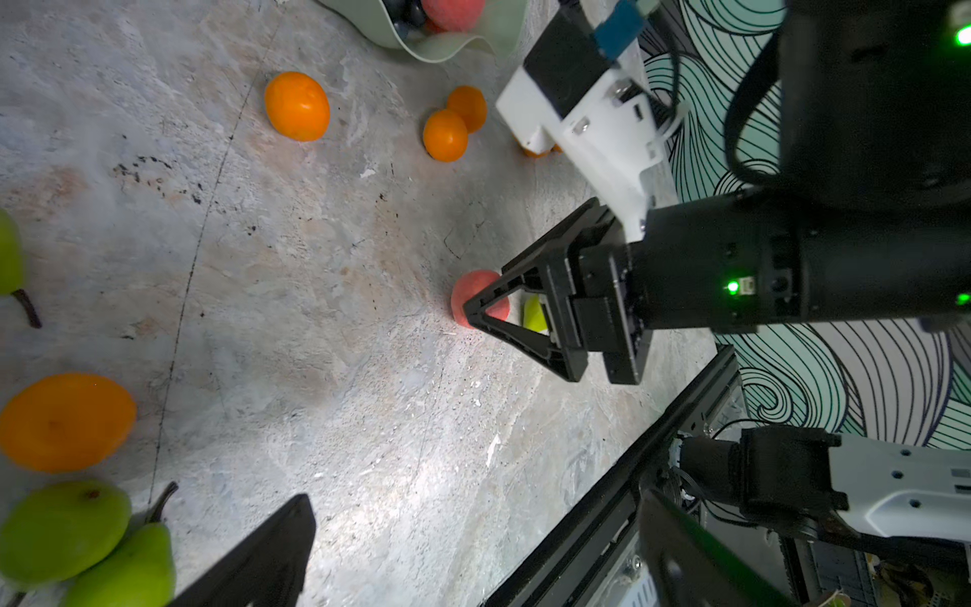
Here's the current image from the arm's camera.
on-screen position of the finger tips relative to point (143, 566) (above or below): Above.
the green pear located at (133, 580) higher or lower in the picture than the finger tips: Lower.
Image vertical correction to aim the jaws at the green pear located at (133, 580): Down.
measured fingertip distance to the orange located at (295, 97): 201 mm.
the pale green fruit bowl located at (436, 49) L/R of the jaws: Left.
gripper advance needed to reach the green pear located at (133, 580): 8 mm.
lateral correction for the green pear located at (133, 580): Left.
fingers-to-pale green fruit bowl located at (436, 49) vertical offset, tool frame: 129 mm up.
